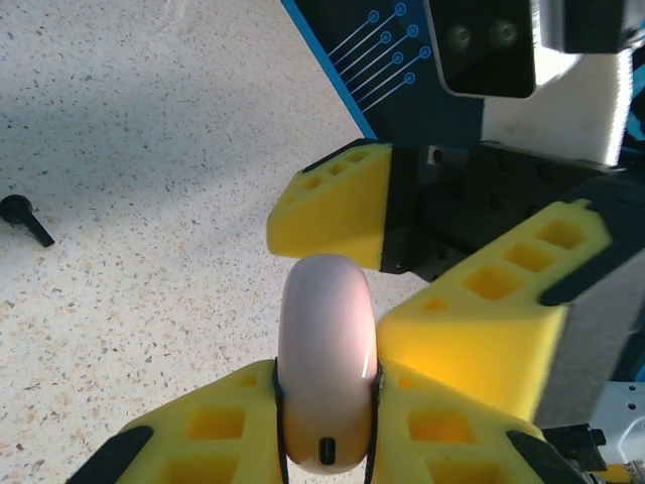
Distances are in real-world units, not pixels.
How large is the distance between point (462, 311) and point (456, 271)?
0.041 feet

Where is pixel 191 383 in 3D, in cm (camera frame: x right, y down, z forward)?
(-8.5, 9.2, 25.3)

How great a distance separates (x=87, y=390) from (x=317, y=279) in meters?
0.192

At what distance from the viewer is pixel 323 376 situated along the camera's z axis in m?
0.074

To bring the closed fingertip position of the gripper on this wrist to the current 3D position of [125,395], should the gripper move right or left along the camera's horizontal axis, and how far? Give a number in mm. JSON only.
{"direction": "left", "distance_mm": 113}

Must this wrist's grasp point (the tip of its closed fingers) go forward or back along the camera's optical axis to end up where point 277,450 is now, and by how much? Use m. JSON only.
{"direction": "back", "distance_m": 0.022}

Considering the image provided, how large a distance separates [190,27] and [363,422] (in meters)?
0.439

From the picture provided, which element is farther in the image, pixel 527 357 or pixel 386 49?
pixel 386 49

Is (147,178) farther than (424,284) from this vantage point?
No

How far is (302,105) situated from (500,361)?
0.481m

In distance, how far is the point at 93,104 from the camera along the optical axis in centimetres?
28.0

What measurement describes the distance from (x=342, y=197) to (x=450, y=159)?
5.5 centimetres

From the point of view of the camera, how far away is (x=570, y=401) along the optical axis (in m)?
0.096

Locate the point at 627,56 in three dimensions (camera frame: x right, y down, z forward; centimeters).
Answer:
(9.2, -5.6, 11.7)

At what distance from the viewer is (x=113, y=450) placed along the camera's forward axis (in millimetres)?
61

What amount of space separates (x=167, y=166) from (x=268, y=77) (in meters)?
0.227

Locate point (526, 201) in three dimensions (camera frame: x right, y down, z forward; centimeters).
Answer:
(7.3, -1.4, 13.9)

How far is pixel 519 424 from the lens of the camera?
0.067 meters

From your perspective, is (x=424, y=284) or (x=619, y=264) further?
(x=424, y=284)

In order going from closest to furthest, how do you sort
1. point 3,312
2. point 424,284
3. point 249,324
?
1. point 3,312
2. point 249,324
3. point 424,284

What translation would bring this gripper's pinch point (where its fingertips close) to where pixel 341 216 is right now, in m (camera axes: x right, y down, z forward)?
(0.006, -0.045, 0.069)

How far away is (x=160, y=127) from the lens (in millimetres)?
319

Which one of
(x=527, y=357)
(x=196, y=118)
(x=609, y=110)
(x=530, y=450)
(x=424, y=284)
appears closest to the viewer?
(x=530, y=450)

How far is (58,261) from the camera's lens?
22.3 centimetres

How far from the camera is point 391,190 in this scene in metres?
0.171

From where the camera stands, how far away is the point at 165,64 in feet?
1.156

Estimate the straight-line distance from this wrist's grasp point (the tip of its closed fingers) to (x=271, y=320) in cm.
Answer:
23.9
